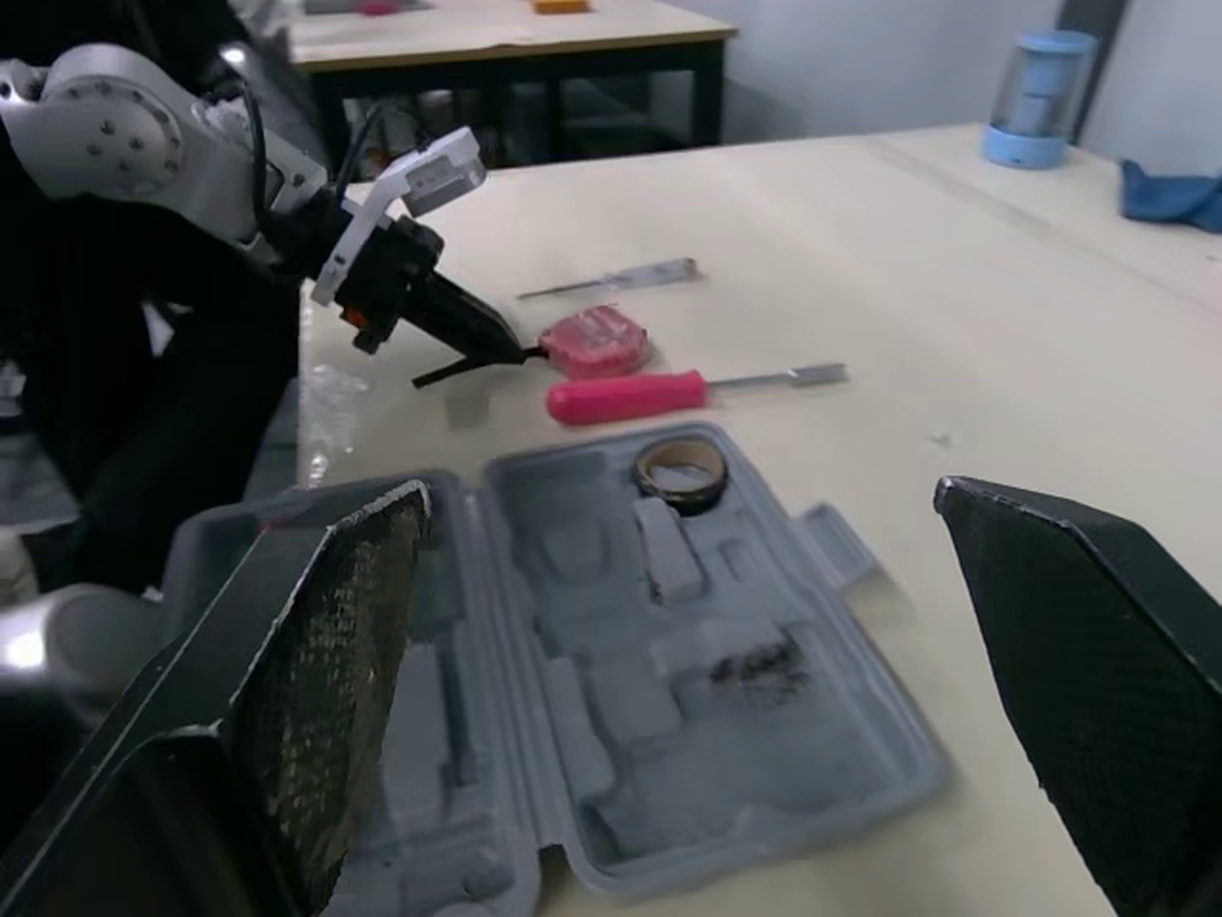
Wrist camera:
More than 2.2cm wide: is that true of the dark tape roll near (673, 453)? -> yep
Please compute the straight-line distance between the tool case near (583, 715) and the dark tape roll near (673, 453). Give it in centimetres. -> 15cm or so.
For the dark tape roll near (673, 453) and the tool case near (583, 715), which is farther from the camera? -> The dark tape roll, by depth.
